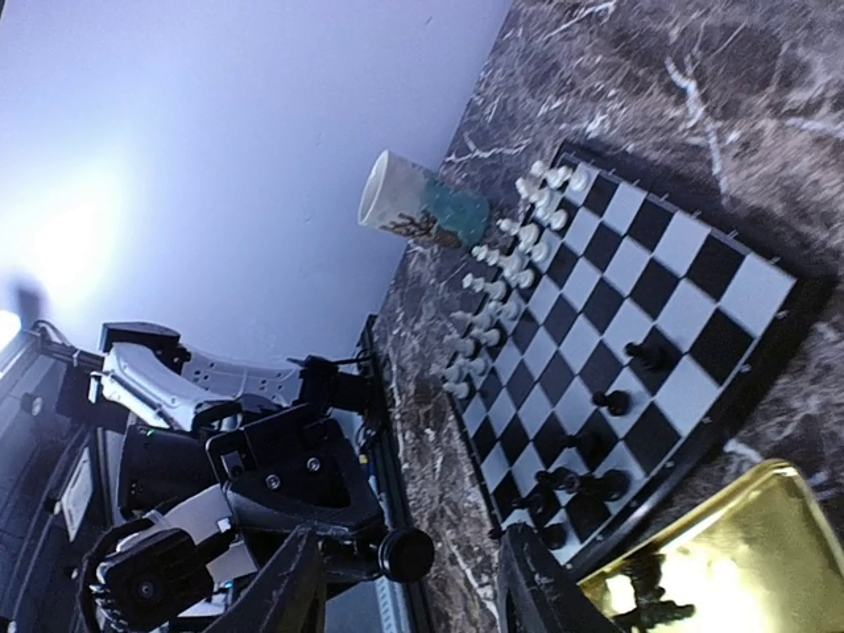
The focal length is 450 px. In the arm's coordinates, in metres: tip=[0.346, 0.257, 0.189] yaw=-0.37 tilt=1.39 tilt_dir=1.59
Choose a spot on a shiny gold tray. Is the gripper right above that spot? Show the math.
Shiny gold tray: at (754, 557)
Going straight down, the gripper lands at: (760, 530)
Error right in the picture ≈ -0.006 m
Error up in the picture ≈ -0.011 m
Picture right, in the arm's axes = (cos(yaw), sin(yaw)) = (cos(-0.37), sin(-0.37)) = (0.932, -0.362)
Picture up, in the arm's axes = (-sin(yaw), cos(yaw)) = (0.362, 0.932)
Move = error right * picture right + error up * picture up = -0.006 * (0.932, -0.362) + (-0.011) * (0.362, 0.932) = (-0.010, -0.008) m
New position = tip + move = (0.346, 0.257) + (-0.010, -0.008) = (0.336, 0.249) m
Distance to move = sqrt((-0.010)^2 + (-0.008)^2) = 0.013 m
Lined up (within 0.02 m)? 0.013 < 0.02, so yes
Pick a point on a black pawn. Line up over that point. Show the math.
Black pawn: at (616, 401)
Going straight down, the gripper lands at: (760, 530)
Error right in the picture ≈ -0.053 m
Error up in the picture ≈ 0.097 m
Picture right, in the arm's axes = (cos(yaw), sin(yaw)) = (cos(-0.37), sin(-0.37)) = (0.932, -0.362)
Picture up, in the arm's axes = (-sin(yaw), cos(yaw)) = (0.362, 0.932)
Move = error right * picture right + error up * picture up = -0.053 * (0.932, -0.362) + 0.097 * (0.362, 0.932) = (-0.014, 0.110) m
New position = tip + move = (0.346, 0.257) + (-0.014, 0.110) = (0.332, 0.367) m
Distance to move = sqrt((-0.014)^2 + 0.110^2) = 0.111 m
Lined up to begin with (within 0.02 m)? 0.111 >= 0.02, so no
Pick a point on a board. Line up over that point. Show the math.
Board: at (640, 269)
Going straight down, the gripper lands at: (760, 530)
Error right in the picture ≈ -0.008 m
Error up in the picture ≈ 0.168 m
Picture right, in the arm's axes = (cos(yaw), sin(yaw)) = (cos(-0.37), sin(-0.37)) = (0.932, -0.362)
Picture up, in the arm's axes = (-sin(yaw), cos(yaw)) = (0.362, 0.932)
Move = error right * picture right + error up * picture up = -0.008 * (0.932, -0.362) + 0.168 * (0.362, 0.932) = (0.053, 0.159) m
New position = tip + move = (0.346, 0.257) + (0.053, 0.159) = (0.399, 0.416) m
Distance to move = sqrt(0.053^2 + 0.159^2) = 0.168 m
Lined up to begin with (within 0.02 m)? 0.168 >= 0.02, so no
